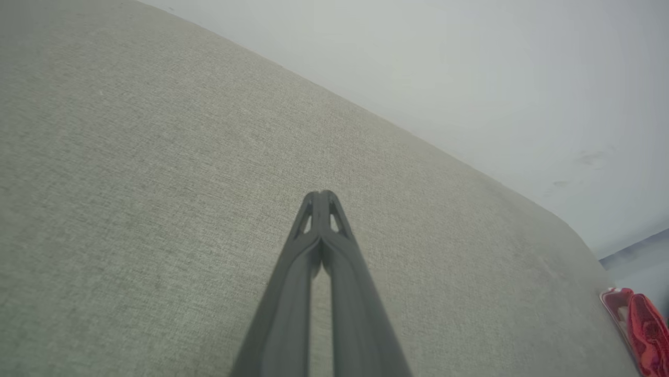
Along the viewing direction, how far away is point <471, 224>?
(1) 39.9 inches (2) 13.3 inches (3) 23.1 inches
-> 2
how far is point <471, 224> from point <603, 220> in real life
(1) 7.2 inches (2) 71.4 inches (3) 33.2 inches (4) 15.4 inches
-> 3
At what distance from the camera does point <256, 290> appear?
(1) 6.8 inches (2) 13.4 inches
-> 1
